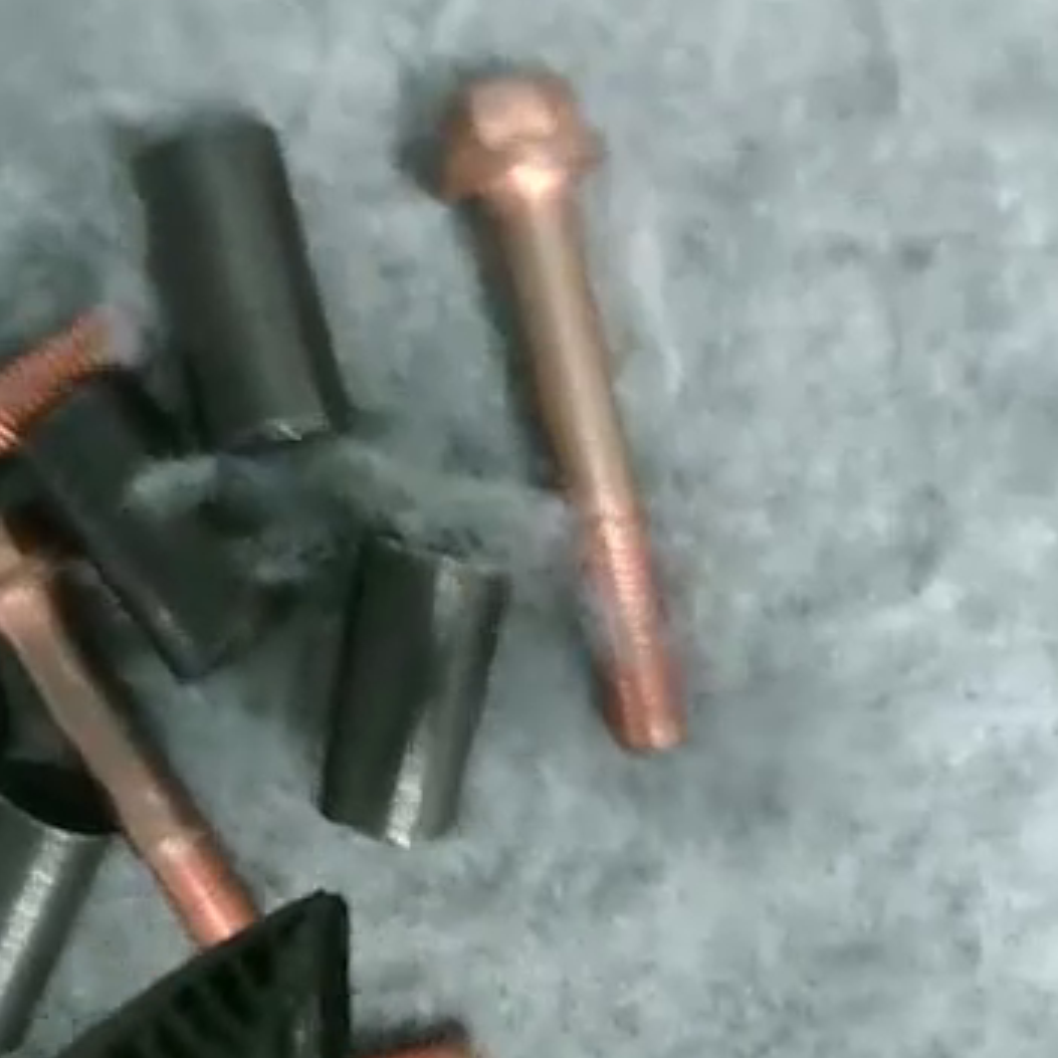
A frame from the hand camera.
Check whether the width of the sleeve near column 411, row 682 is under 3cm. Yes.
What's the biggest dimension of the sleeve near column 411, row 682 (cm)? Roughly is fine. Roughly 3cm.
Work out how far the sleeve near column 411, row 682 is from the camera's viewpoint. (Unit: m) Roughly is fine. Roughly 0.15m.
